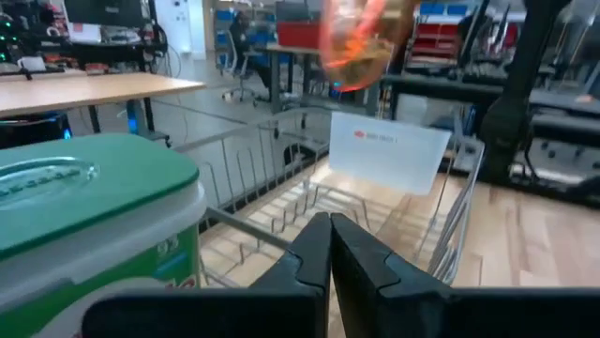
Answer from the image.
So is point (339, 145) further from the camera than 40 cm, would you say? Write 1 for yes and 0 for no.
1

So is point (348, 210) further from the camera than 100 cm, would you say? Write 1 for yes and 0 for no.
0

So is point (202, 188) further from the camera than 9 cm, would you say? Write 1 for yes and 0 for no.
1

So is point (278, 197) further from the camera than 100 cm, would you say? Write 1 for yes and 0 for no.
0

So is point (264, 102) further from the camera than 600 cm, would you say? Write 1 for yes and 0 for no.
0

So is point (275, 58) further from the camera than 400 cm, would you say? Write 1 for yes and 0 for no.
0

